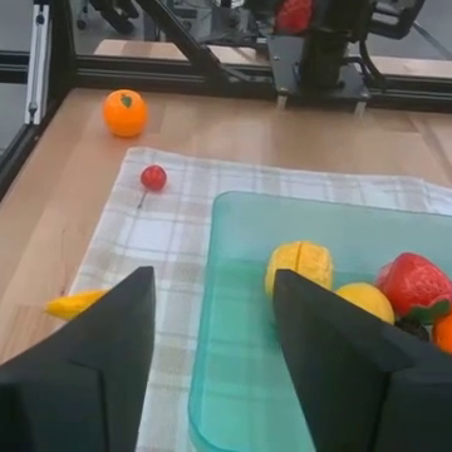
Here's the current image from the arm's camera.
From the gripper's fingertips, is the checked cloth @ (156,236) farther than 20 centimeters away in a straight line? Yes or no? yes
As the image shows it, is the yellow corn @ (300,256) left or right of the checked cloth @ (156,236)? right
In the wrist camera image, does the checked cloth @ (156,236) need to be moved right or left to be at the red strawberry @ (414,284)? right
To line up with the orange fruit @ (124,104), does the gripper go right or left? left
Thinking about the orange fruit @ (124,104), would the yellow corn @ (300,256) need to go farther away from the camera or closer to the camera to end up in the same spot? farther
